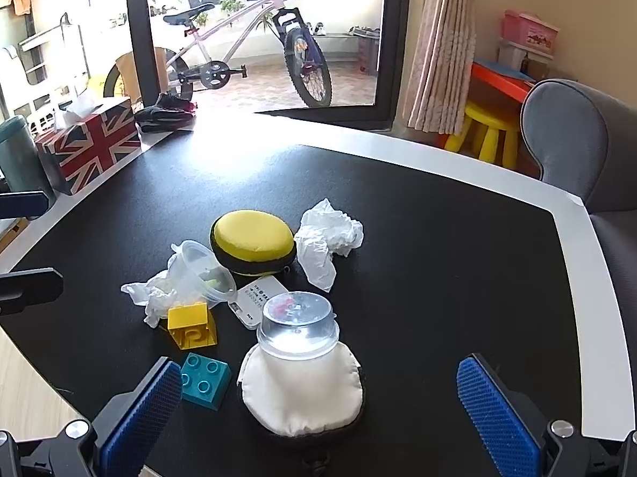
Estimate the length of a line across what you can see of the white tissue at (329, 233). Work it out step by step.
True size: about 6.4 cm
Opposite edges: (304, 270), (344, 212)
Size in the image = sqrt((344 - 304)^2 + (270 - 212)^2) = 70 px
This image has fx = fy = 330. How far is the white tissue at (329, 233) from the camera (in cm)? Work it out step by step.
Depth = focal length * true size / size in the image = 330 * 6.4 / 70 = 30.2 cm
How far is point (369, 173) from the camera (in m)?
0.419
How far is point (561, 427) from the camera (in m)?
0.062
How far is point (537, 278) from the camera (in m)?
0.296
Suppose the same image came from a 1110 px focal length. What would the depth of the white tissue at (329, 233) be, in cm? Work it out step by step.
Depth = focal length * true size / size in the image = 1110 * 6.4 / 70 = 101.5 cm
